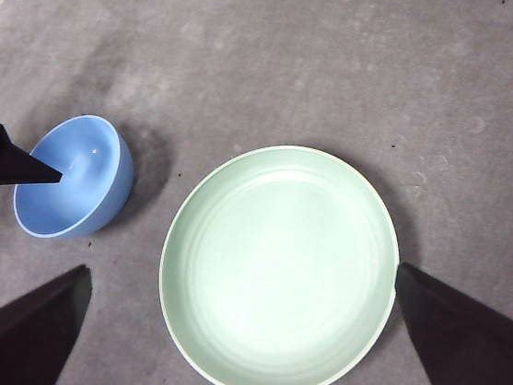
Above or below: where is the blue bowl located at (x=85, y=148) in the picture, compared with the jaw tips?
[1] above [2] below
1

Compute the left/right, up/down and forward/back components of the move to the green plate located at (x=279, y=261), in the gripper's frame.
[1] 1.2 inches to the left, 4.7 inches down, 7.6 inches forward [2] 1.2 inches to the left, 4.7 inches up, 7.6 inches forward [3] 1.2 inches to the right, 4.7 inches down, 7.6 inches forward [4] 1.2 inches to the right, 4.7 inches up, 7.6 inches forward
3

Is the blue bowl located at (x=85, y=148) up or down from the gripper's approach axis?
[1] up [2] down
2

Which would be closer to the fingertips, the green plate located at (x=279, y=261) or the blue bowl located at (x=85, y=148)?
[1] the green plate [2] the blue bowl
1

